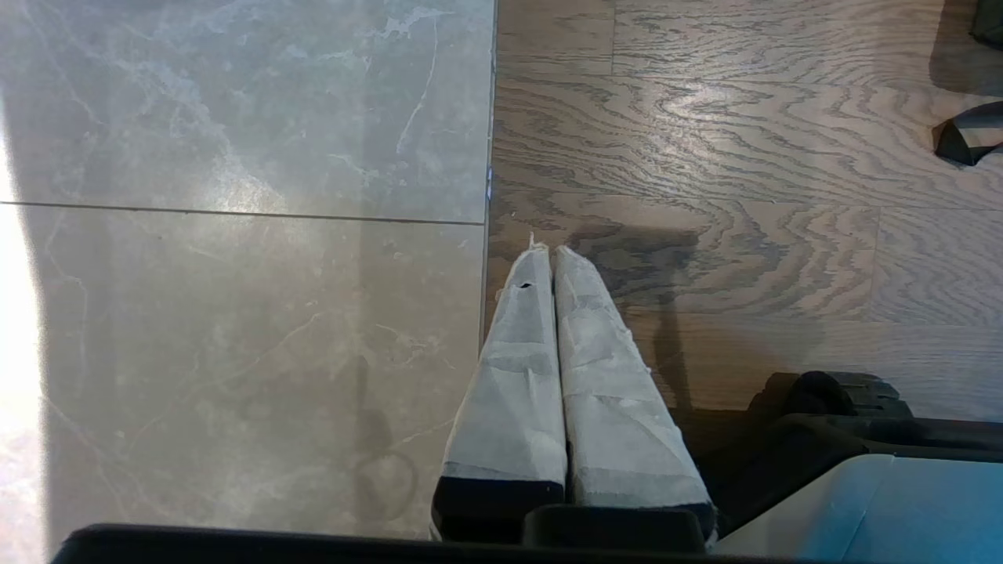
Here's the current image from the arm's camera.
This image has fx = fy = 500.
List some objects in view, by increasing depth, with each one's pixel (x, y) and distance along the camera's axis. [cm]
- black object: [846, 433]; 39.8 cm
- black object: [952, 146]; 54.0 cm

